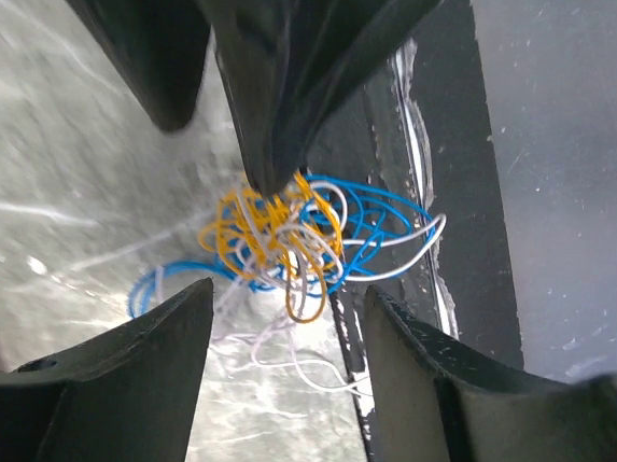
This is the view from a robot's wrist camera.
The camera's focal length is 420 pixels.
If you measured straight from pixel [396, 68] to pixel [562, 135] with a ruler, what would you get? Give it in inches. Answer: approx. 4.8 in
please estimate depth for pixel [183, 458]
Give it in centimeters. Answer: approx. 11.4 cm
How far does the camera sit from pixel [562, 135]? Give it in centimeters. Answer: approx. 26.8 cm
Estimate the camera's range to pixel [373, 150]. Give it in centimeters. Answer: approx. 23.4 cm
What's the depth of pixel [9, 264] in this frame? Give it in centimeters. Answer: approx. 18.9 cm
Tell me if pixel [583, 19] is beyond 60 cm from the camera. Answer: no
